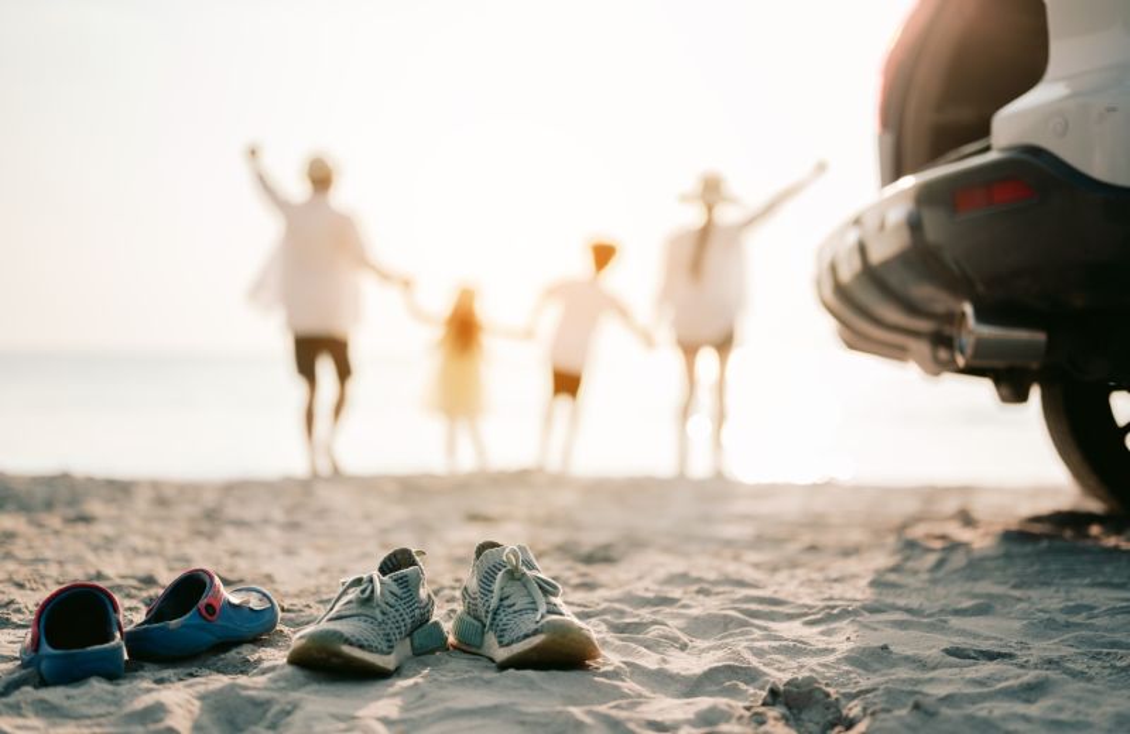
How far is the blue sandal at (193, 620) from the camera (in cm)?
269.3
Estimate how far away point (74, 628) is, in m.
2.488
